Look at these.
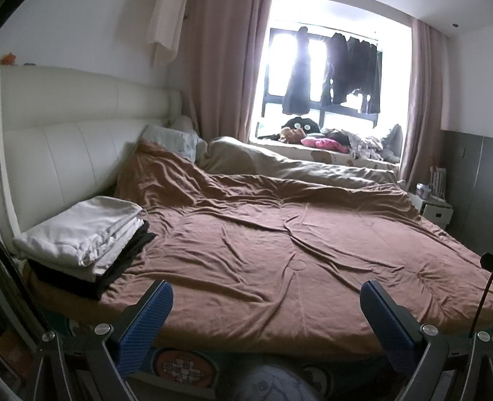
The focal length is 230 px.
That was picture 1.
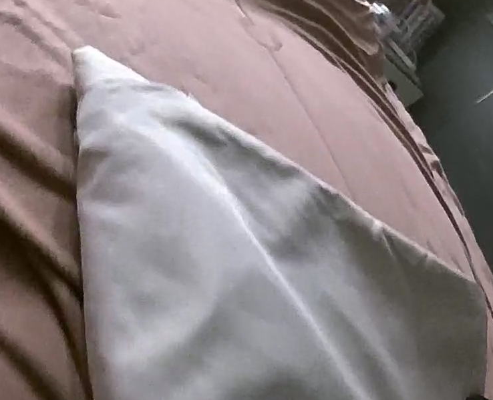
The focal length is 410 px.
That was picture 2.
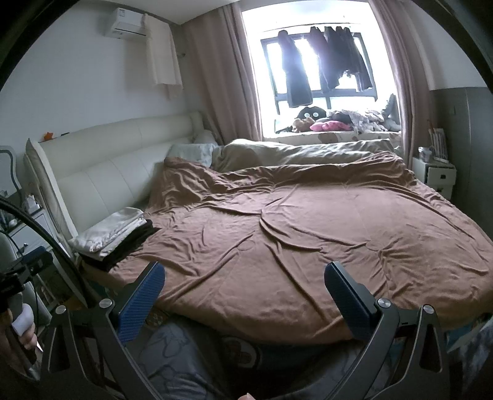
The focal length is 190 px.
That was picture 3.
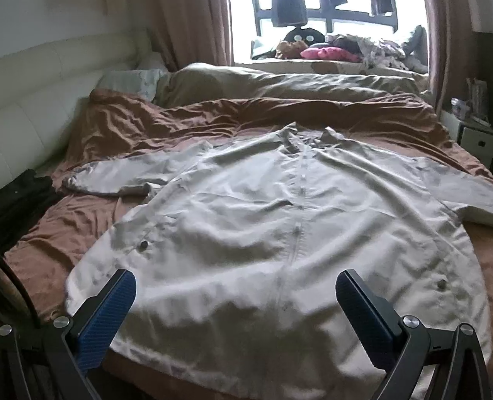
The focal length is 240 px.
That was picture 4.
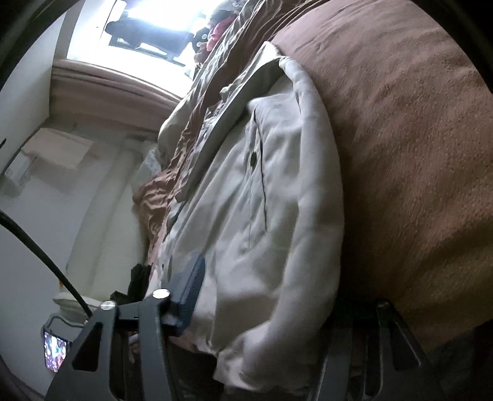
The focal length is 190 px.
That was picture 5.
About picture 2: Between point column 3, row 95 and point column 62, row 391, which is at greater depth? Point column 3, row 95 is the more distant one.
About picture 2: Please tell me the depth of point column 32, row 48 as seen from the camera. Roughly 21.4 centimeters.
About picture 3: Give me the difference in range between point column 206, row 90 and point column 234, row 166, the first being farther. It's 40.0 centimeters farther away.
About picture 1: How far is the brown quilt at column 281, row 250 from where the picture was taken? It's roughly 64.8 centimeters from the lens.
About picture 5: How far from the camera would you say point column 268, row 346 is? Roughly 6.1 centimeters from the viewpoint.
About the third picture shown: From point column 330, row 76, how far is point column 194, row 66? About 154.1 centimeters, straight-line.
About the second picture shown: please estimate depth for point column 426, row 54 Its depth is about 167.4 centimeters.
